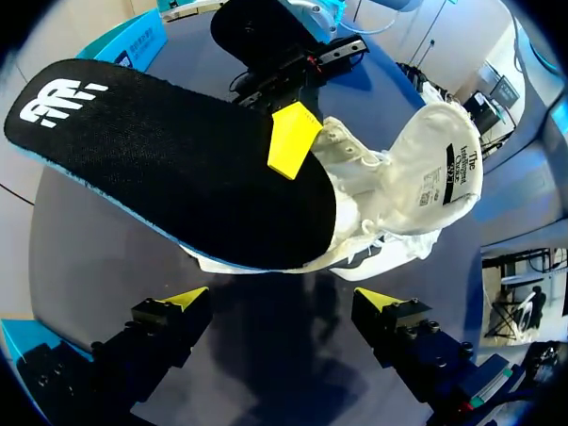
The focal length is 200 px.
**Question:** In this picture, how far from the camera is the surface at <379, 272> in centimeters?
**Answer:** 18.3 cm

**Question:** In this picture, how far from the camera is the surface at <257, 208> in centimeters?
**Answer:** 9.5 cm

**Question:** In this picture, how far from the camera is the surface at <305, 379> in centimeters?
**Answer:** 16.4 cm

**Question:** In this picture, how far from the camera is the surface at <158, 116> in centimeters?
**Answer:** 6.1 cm

